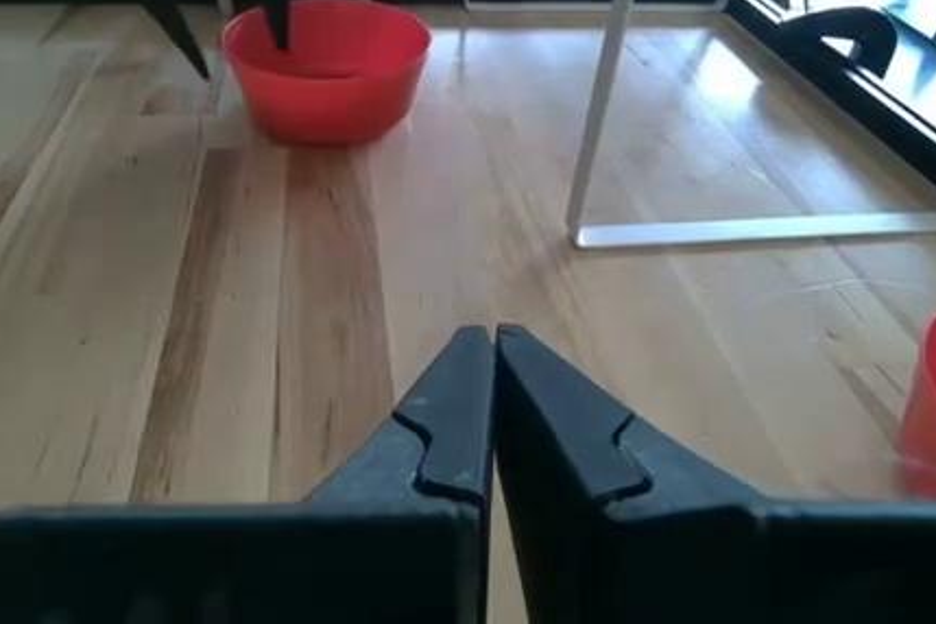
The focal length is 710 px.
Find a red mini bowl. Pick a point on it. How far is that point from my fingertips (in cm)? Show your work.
Where the fingertips would meet: pixel (499, 354), depth ≈ 10.9 cm
Red mini bowl: pixel (326, 90), depth ≈ 36.5 cm
Forward = object depth - fingertip depth = 36.5 - 10.9 = 25.6 cm
Right of the fingertips ≈ -6.4 cm
Down from the fingertips ≈ -9.1 cm
Total distance = √(forward² + right² + down²) = √(25.6² + (-6.4)² + (-9.1)²) = 27.9 cm
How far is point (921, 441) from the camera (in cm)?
22.6
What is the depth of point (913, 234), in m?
0.358
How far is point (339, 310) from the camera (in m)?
0.296
